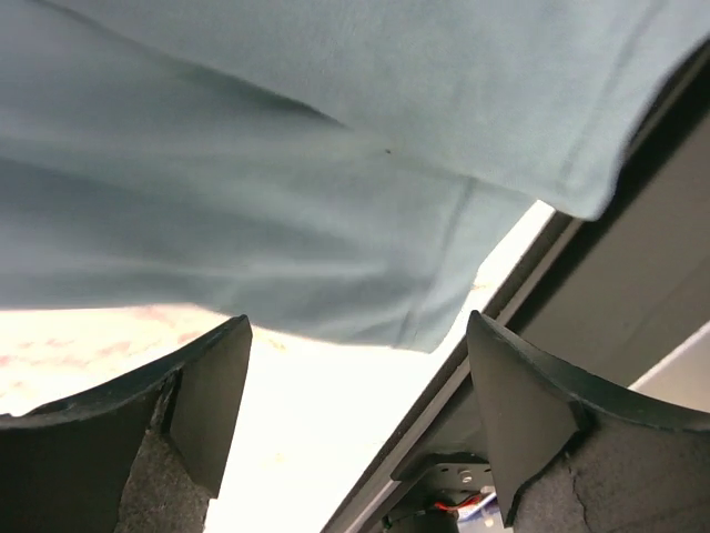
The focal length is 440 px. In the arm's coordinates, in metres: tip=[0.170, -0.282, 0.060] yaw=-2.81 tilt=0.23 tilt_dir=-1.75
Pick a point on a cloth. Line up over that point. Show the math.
Cloth: pixel (312, 167)
Going straight down, the gripper lands at: (344, 242)
Error right in the image ≈ -0.011 m
Error up in the image ≈ 0.036 m
Image right, in the arm's axes = (cos(yaw), sin(yaw)) = (cos(-2.81), sin(-2.81)) = (-0.946, -0.326)
Image up, in the arm's axes = (-sin(yaw), cos(yaw)) = (0.326, -0.946)
Move = error right × image right + error up × image up = -0.011 × (-0.946, -0.326) + 0.036 × (0.326, -0.946) = (0.022, -0.030) m
Goal = tip + move = (0.170, -0.282) + (0.022, -0.030) = (0.192, -0.312) m
Length of the move = √(0.022² + (-0.030)²) = 0.037 m
Lined up to begin with (within 0.02 m)? 0.037 ≥ 0.02, so no
